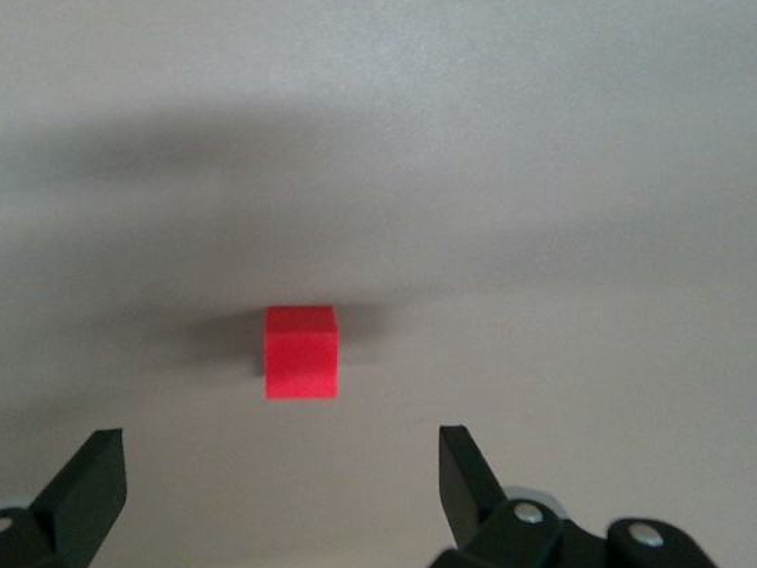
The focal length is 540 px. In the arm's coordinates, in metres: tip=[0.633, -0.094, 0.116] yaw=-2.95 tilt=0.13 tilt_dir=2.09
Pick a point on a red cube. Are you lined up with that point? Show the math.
Red cube: pixel (303, 351)
Where the gripper would land: (285, 313)
Error right in the picture ≈ 0.008 m
Error up in the picture ≈ -0.013 m
Picture right, in the arm's axes = (cos(yaw), sin(yaw)) = (cos(-2.95), sin(-2.95)) = (-0.982, -0.190)
Picture up, in the arm's axes = (-sin(yaw), cos(yaw)) = (0.190, -0.982)
Move = error right · picture right + error up · picture up = 0.008 · (-0.982, -0.190) + (-0.013) · (0.190, -0.982) = (-0.010, 0.011) m
Target = tip + move = (0.633, -0.094) + (-0.010, 0.011) = (0.623, -0.083) m
Length of the move = √((-0.010)² + 0.011²) = 0.015 m
Lined up (within 0.02 m)? 0.015 < 0.02, so yes
